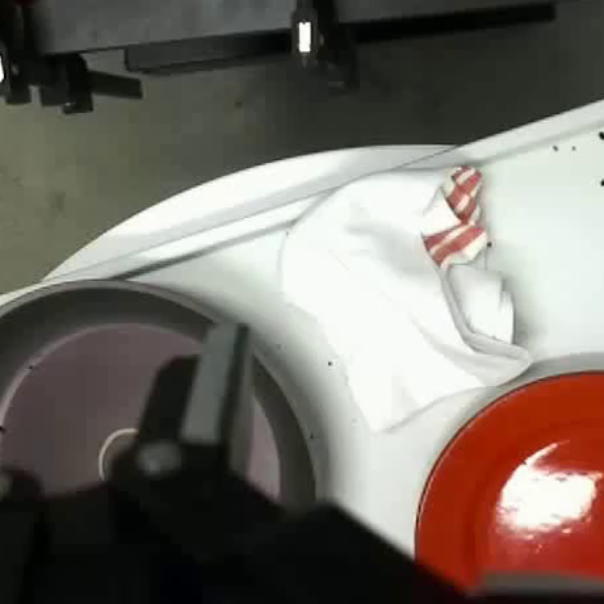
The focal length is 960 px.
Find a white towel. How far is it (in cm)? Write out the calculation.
Position in the image: (401, 294)
Edges: (360, 180), (447, 394)
Apparent size = √((447 − 360)² + (394 − 180)²) = 231 px
Real size ≈ 16.3 cm
Distance from the camera = focal length × real size ÷ apparent size = 960 × 16.3 ÷ 231 = 67.7 cm
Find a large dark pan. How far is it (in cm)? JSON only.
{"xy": [45, 376], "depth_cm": 76.2}
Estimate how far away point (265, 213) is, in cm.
71.6
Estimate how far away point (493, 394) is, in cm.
70.1
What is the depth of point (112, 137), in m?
1.568
